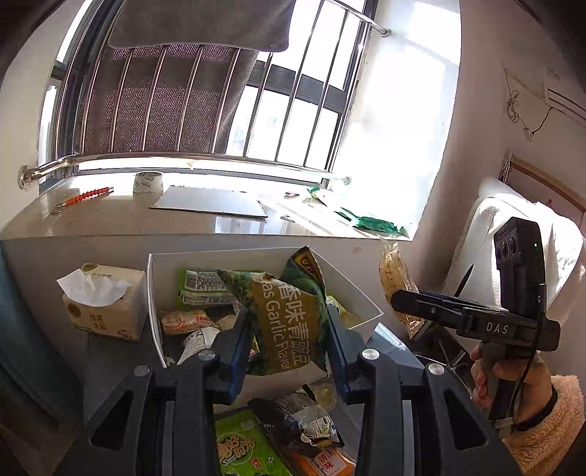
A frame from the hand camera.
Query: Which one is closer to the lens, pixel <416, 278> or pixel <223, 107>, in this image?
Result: pixel <223, 107>
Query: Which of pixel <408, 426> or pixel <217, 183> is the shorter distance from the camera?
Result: It's pixel <408, 426>.
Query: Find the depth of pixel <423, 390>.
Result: Pixel <423, 390> sits about 0.058 meters away.
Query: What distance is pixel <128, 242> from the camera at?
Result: 0.325 meters from the camera.
